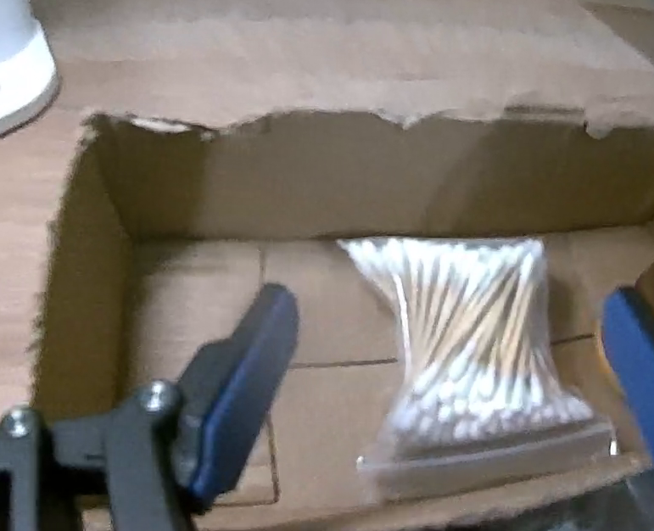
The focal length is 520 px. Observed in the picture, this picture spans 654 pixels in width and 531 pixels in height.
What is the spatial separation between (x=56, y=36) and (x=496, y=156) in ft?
0.924

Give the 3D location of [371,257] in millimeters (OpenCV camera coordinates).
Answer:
(16, -3, 185)

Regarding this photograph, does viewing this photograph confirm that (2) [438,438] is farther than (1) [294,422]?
No

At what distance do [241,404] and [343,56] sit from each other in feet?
0.820

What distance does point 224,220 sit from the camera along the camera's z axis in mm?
200

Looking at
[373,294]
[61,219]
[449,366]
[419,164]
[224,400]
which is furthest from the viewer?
[373,294]

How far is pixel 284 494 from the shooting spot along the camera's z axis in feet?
0.539

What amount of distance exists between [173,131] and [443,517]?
137 millimetres

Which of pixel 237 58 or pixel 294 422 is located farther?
pixel 237 58

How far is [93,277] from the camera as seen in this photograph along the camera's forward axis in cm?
16.4

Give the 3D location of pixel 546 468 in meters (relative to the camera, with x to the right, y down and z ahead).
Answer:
(0.069, 0.073, 0.157)

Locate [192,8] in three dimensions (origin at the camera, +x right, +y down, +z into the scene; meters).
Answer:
(-0.097, -0.162, 0.307)

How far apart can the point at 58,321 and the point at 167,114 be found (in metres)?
0.153

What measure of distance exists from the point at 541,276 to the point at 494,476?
76mm

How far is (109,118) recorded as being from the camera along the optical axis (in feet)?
0.517

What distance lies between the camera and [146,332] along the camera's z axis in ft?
0.620

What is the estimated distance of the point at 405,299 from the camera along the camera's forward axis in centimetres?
17.1

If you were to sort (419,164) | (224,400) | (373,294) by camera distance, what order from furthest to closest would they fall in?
(373,294), (419,164), (224,400)

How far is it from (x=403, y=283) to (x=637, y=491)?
0.124 meters

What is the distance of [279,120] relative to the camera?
0.537 feet

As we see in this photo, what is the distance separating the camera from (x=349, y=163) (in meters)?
0.180

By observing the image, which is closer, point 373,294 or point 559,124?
point 559,124

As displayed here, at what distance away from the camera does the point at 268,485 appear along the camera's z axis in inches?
6.53
